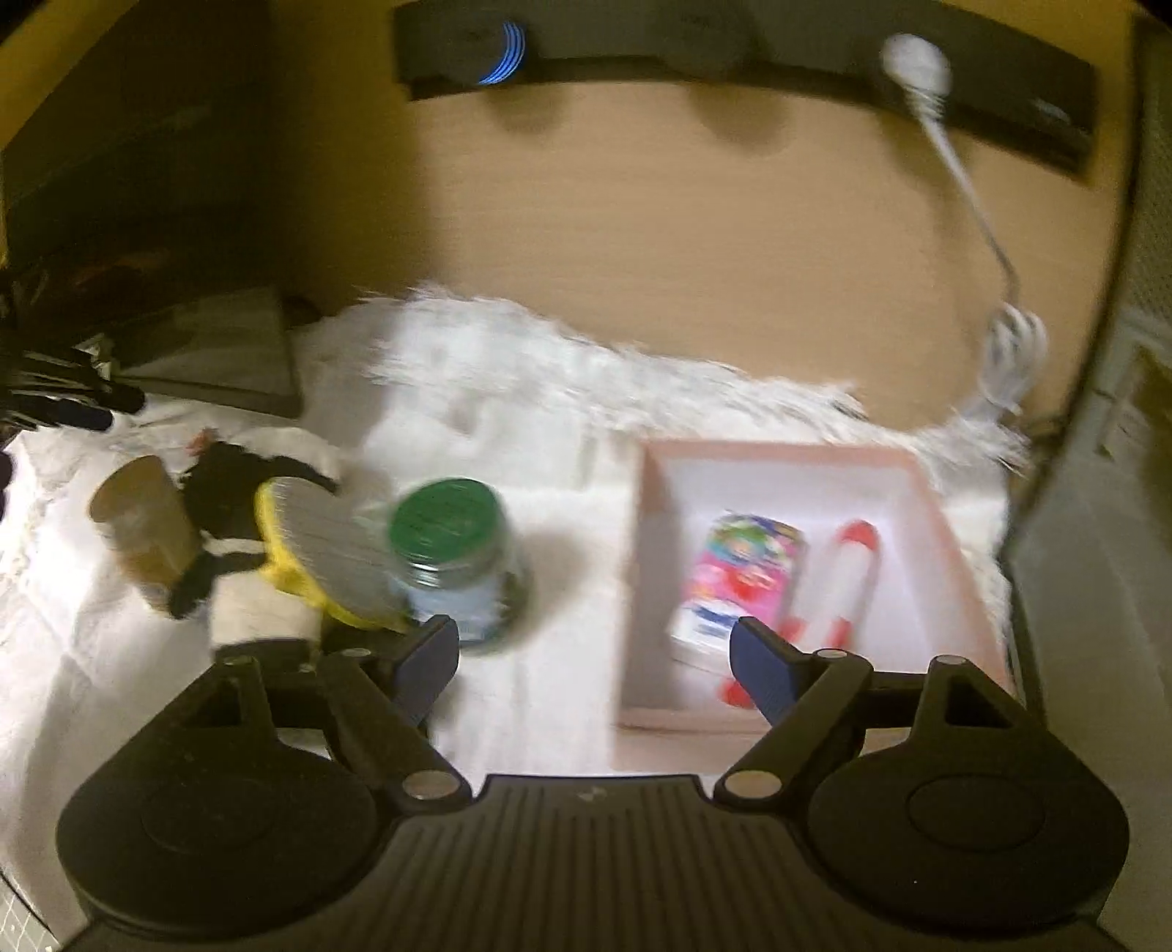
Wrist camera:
Which way must the camera pan, left or right, for the red-and-white tube to arrive at the middle of the frame?
right
If a reach ended at the green-lidded jar instead of the red-and-white tube, which way must the arm go to fix it, left or right?
right
Which way do you tap the green-lidded jar, left or right in this view, to close the gap between it and the colourful packet located at (737, 579)?
right
